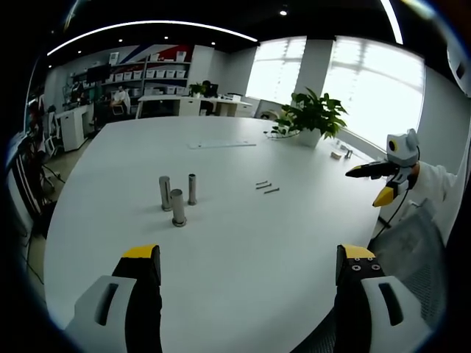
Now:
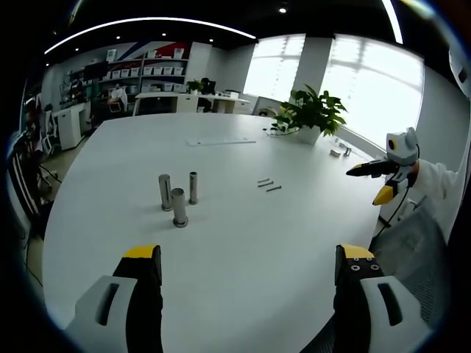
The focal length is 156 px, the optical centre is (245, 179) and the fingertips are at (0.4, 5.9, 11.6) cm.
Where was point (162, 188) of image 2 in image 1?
[162, 189]
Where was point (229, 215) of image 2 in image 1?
[227, 216]
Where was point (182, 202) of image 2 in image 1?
[181, 202]
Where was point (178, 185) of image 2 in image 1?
[177, 186]
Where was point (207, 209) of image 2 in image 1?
[207, 209]
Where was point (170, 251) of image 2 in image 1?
[169, 250]
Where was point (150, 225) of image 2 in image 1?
[150, 225]
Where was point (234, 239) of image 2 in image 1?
[231, 239]
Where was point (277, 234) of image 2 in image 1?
[274, 235]
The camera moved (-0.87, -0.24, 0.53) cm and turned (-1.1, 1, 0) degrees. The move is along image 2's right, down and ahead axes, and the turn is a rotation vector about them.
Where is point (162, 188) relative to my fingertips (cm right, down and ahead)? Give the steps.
Match in image 1: (162, 189)
Lens distortion: small
Without the rotation = (162, 189) rotated by (1.1, -1, 0) degrees = (159, 186)
Shift in x = 159 - 162 = -3 px, too small to triangulate
Depth by eye ~ 22.6 cm
Right of the camera ~ -13.4 cm
Down from the camera ~ 1.4 cm
From the fingertips = (right, down, depth) - fingertips = (-13.4, 1.4, 22.6) - (0.4, 5.9, 11.6) = (-13.8, -4.5, 11.0) cm
Would the fingertips close on that exact spot? no
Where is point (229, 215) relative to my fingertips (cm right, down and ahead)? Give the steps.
Match in image 1: (227, 216)
Lens distortion: small
Without the rotation = (227, 216) rotated by (1.1, -1, 0) degrees = (224, 213)
Shift in x = 224 - 229 = -5 px, too small to triangulate
Depth by eye ~ 27.8 cm
Right of the camera = (x - centre x) * depth / focal length = (229 - 245) * 27.8 / 156 = -2.9 cm
Down from the camera = (y - centre y) * depth / focal length = (215 - 179) * 27.8 / 156 = 6.4 cm
From the fingertips = (right, down, depth) - fingertips = (-2.9, 6.4, 27.8) - (0.4, 5.9, 11.6) = (-3.3, 0.5, 16.2) cm
Would the fingertips close on that exact spot? no
